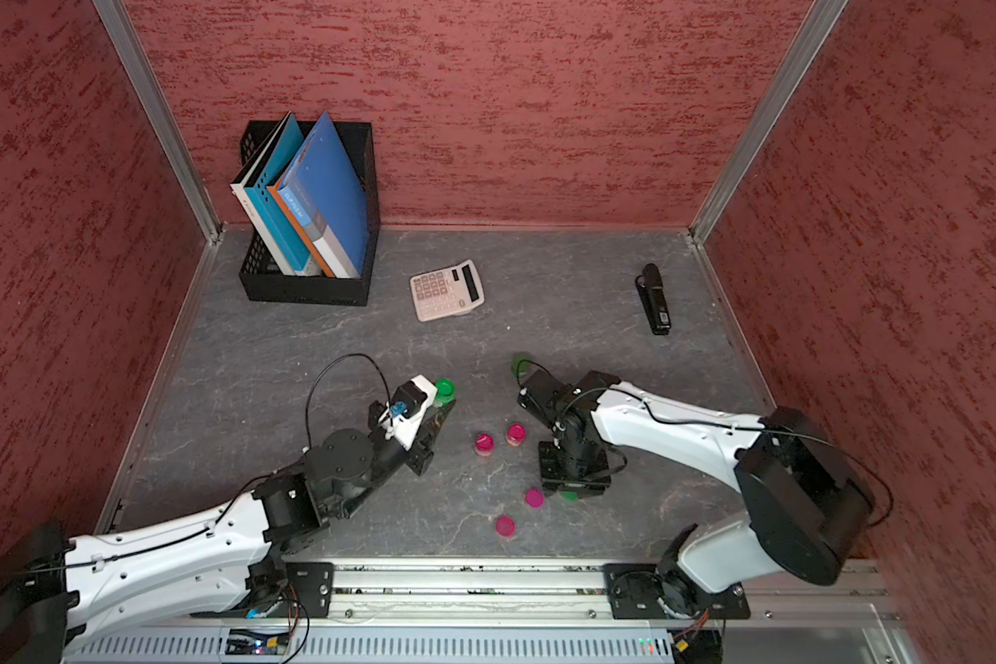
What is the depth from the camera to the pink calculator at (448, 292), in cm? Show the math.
Edges: (413, 300), (482, 283)
Physical span ≈ 15.2 cm
Apparent span = √((482 − 413)² + (300 − 283)²) = 71 px
Focal length ≈ 510 px
Distance from the camera = focal length × physical span / apparent span = 510 × 15.2 / 71 = 109.2 cm
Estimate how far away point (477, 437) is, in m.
0.896
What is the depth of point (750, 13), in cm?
87.9
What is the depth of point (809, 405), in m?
0.909
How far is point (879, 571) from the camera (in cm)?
77.6
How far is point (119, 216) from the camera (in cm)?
91.2
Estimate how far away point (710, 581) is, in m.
0.616
